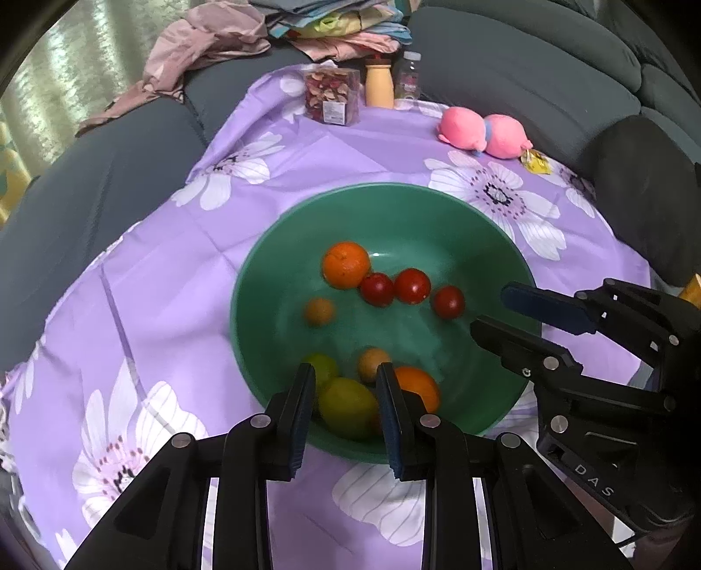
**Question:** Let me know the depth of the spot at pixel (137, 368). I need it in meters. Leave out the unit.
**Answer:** 0.197

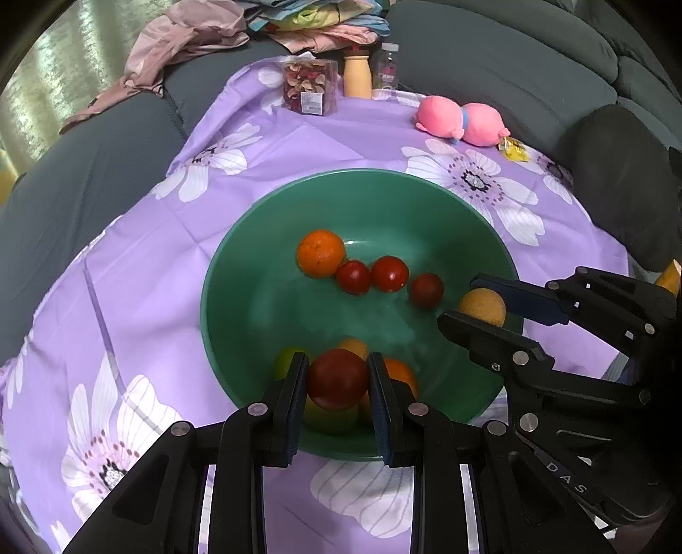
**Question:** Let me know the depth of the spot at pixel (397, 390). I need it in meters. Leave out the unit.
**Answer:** 0.090

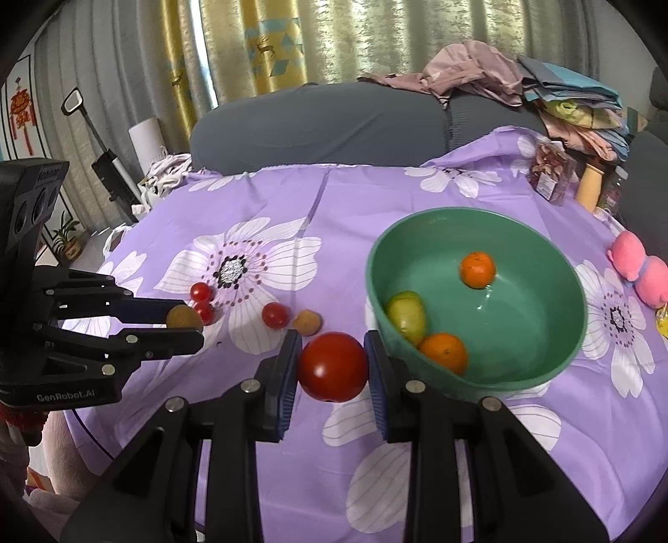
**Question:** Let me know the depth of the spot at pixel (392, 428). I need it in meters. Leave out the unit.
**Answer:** 0.065

